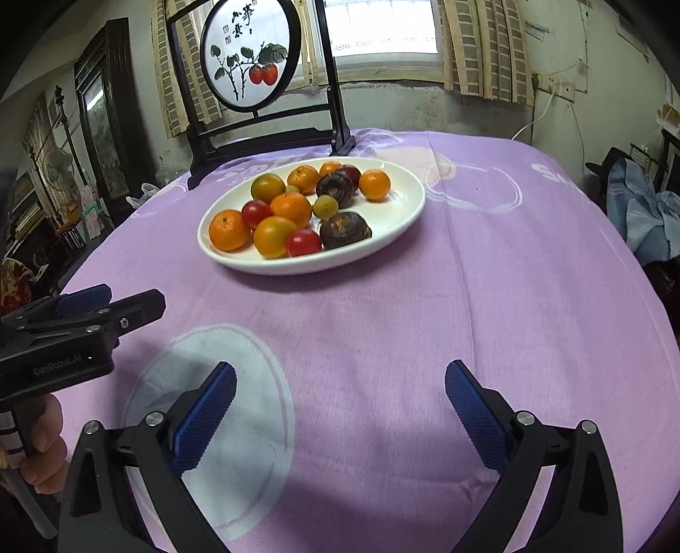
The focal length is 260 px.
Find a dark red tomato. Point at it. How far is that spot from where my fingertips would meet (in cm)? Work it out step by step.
Where the fingertips would meet: pixel (343, 362), depth ≈ 12.9 cm
Dark red tomato: pixel (303, 243), depth ≈ 21.1 cm
Ahead = object depth − fingertip depth = 21.1 − 12.9 = 8.2 cm
Right of the fingertips ≈ -3.2 cm
Down from the fingertips ≈ -7.5 cm
Straight-line distance = √(ahead² + right² + down²) = √(8.2² + (-3.2)² + (-7.5)²) = 11.6 cm
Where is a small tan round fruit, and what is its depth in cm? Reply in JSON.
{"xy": [324, 208], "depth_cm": 26.0}
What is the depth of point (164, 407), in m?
0.15
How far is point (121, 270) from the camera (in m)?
0.30
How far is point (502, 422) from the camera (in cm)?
6.5
